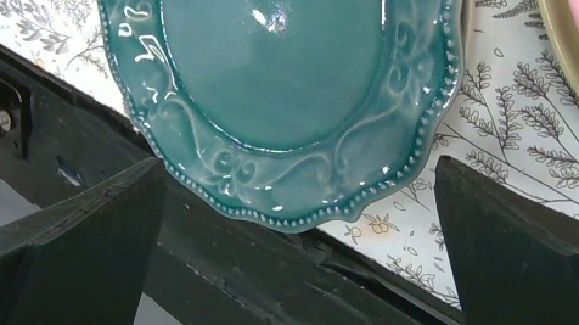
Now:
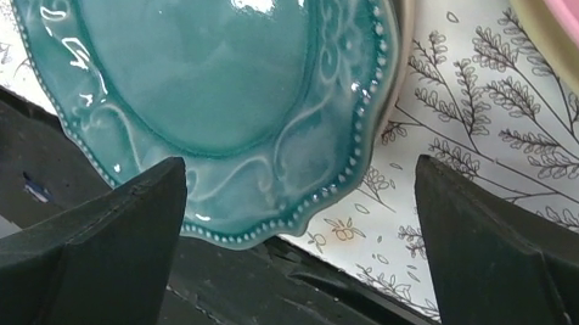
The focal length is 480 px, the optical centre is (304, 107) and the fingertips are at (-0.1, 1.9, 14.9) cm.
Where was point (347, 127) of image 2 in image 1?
[410, 132]
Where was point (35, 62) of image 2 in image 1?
[114, 54]
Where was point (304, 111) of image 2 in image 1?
[369, 117]
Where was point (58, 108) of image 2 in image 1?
[128, 98]
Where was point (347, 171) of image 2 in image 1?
[405, 168]
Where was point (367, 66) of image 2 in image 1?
[435, 84]
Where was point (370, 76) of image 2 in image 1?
[436, 92]
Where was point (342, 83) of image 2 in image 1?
[410, 96]
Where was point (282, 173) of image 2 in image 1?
[342, 168]
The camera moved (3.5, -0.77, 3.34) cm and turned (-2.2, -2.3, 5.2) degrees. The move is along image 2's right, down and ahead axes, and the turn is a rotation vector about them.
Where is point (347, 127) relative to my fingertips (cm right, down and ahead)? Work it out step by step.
In image 1: (410, 132)
Lens distortion: small
With the camera's turn undone = (410, 132) rotated by (2.2, 2.3, -5.2) degrees = (431, 103)
Parallax in x = 431 - 347 = 84 px
Pixels from centre = 431 - 304 = 127 px
Depth = (focal length * move right - pixels from centre * move ahead) / parallax = (480 * 3.5 - 127 * 3.34) / 84 = (1680 - 424.18) / 84 = 1255.82 / 84 = 15.0 cm
Right of the camera = (x - centre x) * depth / focal length = (347 - 304) * 15.0 / 480 = 1.3 cm
Down from the camera = (y - centre y) * depth / focal length = (127 - 107) * 15.0 / 480 = 0.6 cm
From the fingertips = (right, down, depth) - fingertips = (1.3, 0.6, 15.0) - (-0.1, 1.9, 14.9) = (1.4, -1.3, 0.1) cm
Between the fingers? maybe
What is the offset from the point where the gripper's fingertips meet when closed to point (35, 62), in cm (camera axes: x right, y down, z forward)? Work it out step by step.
In image 1: (114, 54)
Lens distortion: small
With the camera's turn undone = (114, 54) rotated by (2.2, 2.3, -5.2) degrees = (130, 53)
Parallax in x = 130 - 35 = 95 px
Pixels from centre = 130 - 304 = -174 px
Depth = (focal length * move right - pixels from centre * move ahead) / parallax = (480 * 3.5 - (-174) * 3.34) / 95 = (1680 - (-581.16)) / 95 = 2261.16 / 95 = 23.8 cm
Right of the camera: about -13.5 cm
Down from the camera: about -2.3 cm
From the fingertips = (right, down, depth) - fingertips = (-13.5, -2.3, 23.8) - (-0.1, 1.9, 14.9) = (-13.4, -4.2, 8.9) cm
Between the fingers? no
